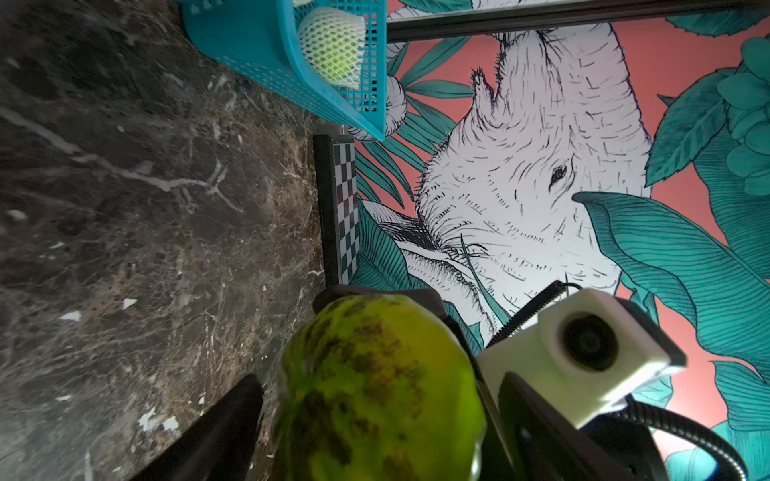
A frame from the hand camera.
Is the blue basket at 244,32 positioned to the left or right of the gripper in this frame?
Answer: Left
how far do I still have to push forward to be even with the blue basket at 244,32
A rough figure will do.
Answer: 0.16 m
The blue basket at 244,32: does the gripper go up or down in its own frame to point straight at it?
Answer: Up
